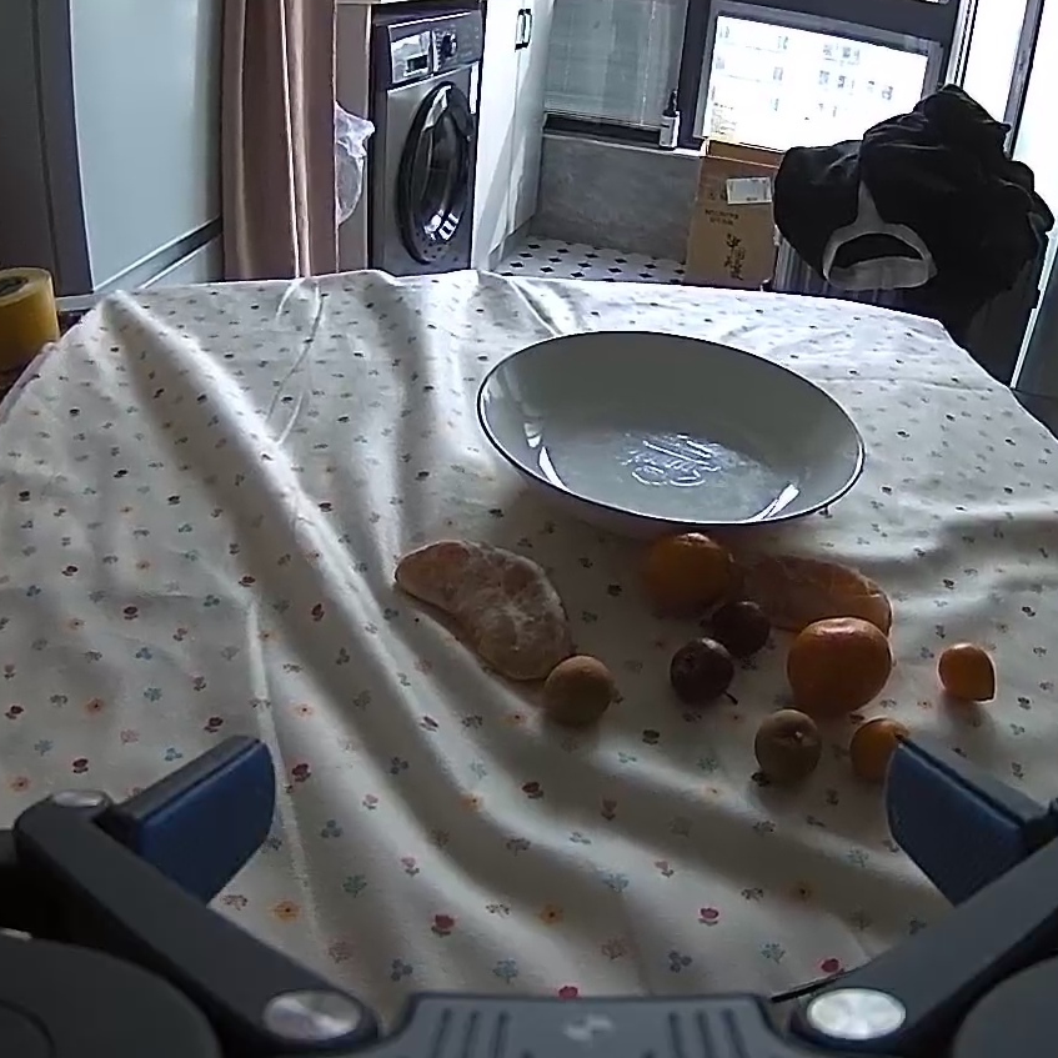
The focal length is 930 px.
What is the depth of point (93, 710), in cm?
33.4
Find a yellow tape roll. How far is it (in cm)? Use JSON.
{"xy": [3, 317], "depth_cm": 54.3}
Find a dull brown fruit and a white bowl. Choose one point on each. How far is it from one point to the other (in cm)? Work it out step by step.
Dull brown fruit: at (502, 598), depth ≈ 39.6 cm
White bowl: at (655, 430), depth ≈ 54.7 cm
Offset in the image plane ≈ 11.6 cm
Depth offset = 54.7 - 39.6 = 15.1 cm
Straight-line distance = sqrt(offset in the image plane^2 + depth offset^2) = sqrt(11.6^2 + 15.1^2) = 19.0 cm
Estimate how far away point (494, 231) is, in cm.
265.3
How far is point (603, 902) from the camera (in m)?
0.294
